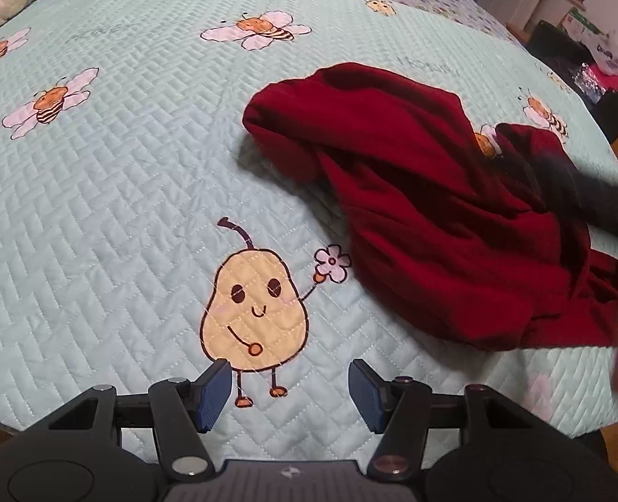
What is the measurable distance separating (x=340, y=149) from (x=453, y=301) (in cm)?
13.3

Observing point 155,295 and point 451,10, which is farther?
point 451,10

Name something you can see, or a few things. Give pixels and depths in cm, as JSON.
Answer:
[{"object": "quilt", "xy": [111, 201], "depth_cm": 24.7}]

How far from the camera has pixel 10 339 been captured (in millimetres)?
172

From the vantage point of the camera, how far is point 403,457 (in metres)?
0.059

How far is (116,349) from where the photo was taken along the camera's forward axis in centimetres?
19.1

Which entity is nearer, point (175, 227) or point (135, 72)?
point (175, 227)

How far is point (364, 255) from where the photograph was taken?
0.804 feet

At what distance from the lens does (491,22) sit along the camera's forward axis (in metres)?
0.878

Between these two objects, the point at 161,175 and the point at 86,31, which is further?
the point at 86,31

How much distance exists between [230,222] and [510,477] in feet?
0.792

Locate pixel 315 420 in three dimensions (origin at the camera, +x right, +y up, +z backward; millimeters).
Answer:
(5, -105, -194)

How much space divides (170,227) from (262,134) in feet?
0.328

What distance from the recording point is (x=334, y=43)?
45.6 cm

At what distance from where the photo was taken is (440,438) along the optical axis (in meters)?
0.192

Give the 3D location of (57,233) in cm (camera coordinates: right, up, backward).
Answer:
(-20.2, 1.9, -22.3)

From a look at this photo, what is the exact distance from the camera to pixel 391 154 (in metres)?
0.236

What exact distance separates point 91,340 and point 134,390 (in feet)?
0.153
